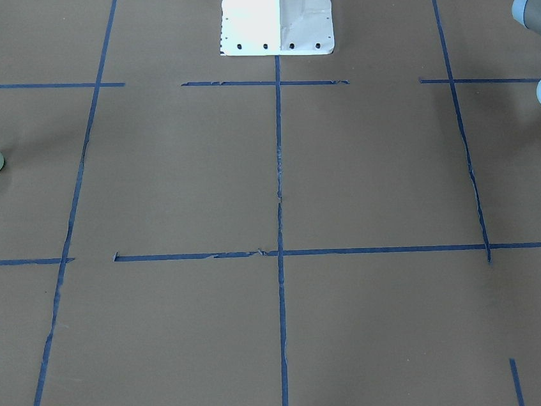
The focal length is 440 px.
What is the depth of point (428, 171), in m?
0.92
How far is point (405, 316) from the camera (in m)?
0.80
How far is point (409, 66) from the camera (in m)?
1.03
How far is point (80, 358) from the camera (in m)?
0.75
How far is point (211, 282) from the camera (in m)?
0.81
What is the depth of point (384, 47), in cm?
106.0
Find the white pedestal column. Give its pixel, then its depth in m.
(267, 11), 0.995 m
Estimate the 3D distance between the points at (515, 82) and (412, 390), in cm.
72.4
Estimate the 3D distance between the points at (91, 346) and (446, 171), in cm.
74.7
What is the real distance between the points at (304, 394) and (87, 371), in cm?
36.4
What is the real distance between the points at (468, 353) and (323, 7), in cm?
82.8
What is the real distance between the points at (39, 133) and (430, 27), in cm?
91.9
